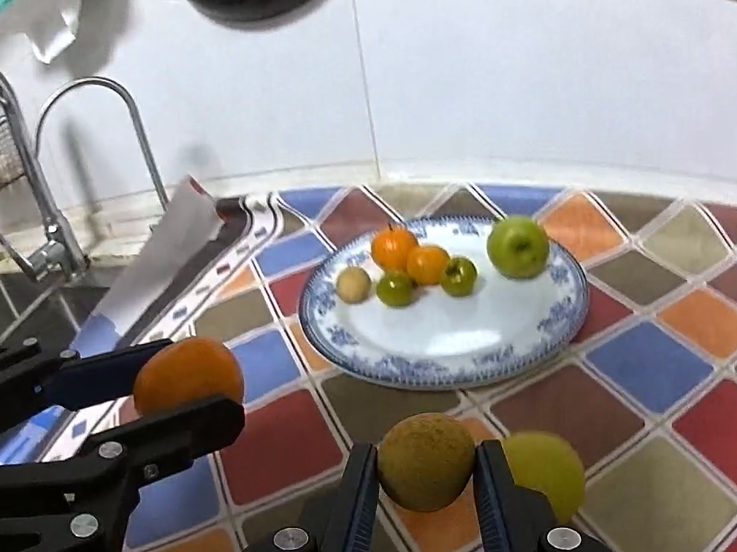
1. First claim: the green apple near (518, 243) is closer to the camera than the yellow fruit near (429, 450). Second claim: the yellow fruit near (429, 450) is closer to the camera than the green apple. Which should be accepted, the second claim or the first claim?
the second claim
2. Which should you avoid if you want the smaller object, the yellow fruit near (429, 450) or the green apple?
the green apple
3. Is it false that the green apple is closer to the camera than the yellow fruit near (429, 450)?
yes
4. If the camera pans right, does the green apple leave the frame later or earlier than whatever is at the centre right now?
later
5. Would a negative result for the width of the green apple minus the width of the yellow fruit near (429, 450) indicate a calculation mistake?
yes
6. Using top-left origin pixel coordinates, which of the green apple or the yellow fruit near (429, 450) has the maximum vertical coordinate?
the yellow fruit
